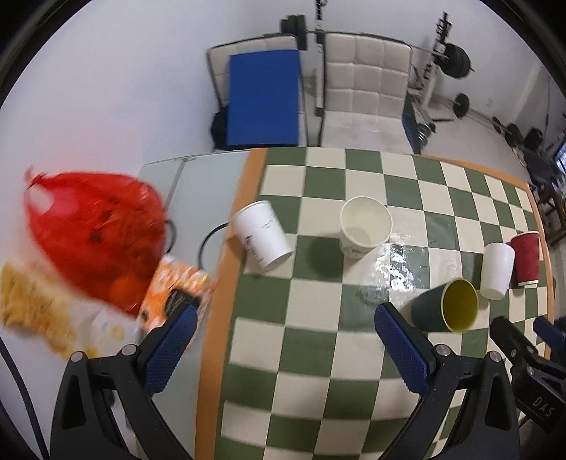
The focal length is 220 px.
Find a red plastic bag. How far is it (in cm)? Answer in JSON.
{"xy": [101, 230], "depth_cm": 25.5}
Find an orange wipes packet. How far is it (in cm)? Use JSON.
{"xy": [173, 274], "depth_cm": 30.8}
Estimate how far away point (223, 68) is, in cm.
71.9
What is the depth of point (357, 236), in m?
0.346
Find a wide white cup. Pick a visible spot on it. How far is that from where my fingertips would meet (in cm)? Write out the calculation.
Where the fingertips would meet: pixel (284, 296), depth ≈ 13.1 cm
Wide white cup: pixel (256, 224), depth ≈ 31.0 cm
Ahead = object depth - fingertip depth = 31.0 - 13.1 = 17.9 cm
Right of the fingertips ≈ -4.0 cm
Down from the fingertips ≈ -5.8 cm
Straight-line distance = √(ahead² + right² + down²) = √(17.9² + (-4.0)² + (-5.8)²) = 19.2 cm
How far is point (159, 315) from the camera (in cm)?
28.4
